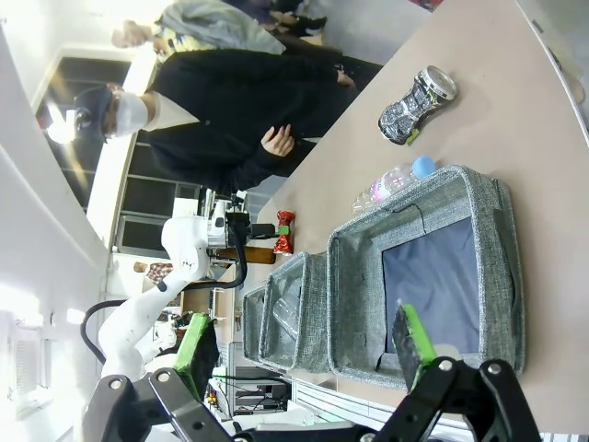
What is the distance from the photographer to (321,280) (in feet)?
1.918

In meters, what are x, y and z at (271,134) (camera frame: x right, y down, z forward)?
(-0.072, -0.287, 0.996)

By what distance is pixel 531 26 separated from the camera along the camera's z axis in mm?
265

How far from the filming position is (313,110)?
1.031 m

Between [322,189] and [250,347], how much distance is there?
568 mm

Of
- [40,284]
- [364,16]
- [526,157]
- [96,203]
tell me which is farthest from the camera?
[96,203]

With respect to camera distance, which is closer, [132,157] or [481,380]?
[481,380]

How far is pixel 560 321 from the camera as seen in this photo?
237 mm

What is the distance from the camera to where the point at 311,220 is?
0.834 meters

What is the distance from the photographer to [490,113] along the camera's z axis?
34.1 cm

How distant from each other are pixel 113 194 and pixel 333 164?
5.422 metres

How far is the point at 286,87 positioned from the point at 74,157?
4.925 meters

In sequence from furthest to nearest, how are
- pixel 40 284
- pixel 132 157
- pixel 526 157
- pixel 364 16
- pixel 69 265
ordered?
pixel 132 157 → pixel 69 265 → pixel 40 284 → pixel 364 16 → pixel 526 157

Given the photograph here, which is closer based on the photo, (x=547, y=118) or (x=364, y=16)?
(x=547, y=118)

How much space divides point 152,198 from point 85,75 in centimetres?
246.7

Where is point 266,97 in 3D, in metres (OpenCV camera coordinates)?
(-0.089, -0.403, 0.969)

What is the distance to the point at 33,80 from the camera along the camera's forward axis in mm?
2987

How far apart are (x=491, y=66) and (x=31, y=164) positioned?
10.592ft

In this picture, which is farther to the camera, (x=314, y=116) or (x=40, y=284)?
(x=40, y=284)

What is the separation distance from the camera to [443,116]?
1.379 ft

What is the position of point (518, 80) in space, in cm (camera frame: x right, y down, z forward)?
(25.6, -17.0, 29.6)

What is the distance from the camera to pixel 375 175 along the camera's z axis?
57.8cm

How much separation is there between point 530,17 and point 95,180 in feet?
19.537
